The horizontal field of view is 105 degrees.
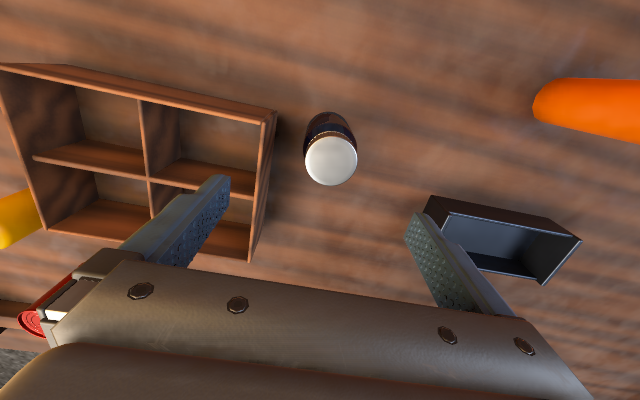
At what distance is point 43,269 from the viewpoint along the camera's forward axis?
0.401 meters

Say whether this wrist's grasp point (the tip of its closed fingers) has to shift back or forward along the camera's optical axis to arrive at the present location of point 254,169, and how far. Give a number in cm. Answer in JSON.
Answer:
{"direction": "forward", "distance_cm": 17.0}

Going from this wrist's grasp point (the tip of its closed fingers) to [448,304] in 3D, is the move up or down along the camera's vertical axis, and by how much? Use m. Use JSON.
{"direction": "down", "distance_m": 0.040}

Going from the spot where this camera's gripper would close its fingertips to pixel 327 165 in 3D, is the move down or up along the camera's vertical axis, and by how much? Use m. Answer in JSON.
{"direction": "up", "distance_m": 0.034}

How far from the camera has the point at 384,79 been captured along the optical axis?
0.274 m

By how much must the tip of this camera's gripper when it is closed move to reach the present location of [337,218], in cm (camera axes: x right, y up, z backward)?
(2.4, -2.1, -20.4)

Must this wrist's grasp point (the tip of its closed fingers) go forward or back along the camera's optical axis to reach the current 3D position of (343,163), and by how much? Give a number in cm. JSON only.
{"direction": "forward", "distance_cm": 5.5}

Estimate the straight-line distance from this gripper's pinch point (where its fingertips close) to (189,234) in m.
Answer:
0.076

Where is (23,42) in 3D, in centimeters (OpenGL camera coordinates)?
(-30.7, 16.3, -25.8)

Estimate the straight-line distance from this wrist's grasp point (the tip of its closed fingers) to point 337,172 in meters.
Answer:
0.066

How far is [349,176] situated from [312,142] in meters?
0.042

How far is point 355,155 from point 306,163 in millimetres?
41

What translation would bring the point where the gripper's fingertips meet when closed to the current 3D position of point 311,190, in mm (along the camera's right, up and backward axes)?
(-13, 18, -183)

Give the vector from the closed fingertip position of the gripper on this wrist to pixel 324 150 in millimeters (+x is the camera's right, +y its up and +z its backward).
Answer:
(2, 45, -50)

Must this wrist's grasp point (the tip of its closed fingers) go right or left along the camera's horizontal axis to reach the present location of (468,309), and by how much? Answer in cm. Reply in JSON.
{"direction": "right", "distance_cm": 5.5}

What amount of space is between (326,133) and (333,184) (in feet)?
0.142

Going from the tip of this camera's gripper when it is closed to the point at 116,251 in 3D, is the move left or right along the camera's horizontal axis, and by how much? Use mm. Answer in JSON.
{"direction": "left", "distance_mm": 61}

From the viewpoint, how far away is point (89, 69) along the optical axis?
0.265 m

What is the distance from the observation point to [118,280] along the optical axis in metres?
0.055

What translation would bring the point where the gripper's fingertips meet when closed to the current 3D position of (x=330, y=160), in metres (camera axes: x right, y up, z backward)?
(0.007, 0.038, -0.053)
